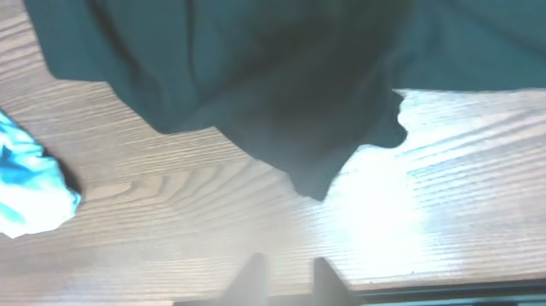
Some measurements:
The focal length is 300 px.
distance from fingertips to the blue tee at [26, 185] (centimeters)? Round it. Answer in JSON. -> {"value_cm": 31}
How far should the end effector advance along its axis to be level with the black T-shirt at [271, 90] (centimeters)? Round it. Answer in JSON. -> {"value_cm": 16}
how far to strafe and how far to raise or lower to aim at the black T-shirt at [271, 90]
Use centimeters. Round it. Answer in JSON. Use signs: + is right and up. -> {"right_cm": -2, "up_cm": 2}
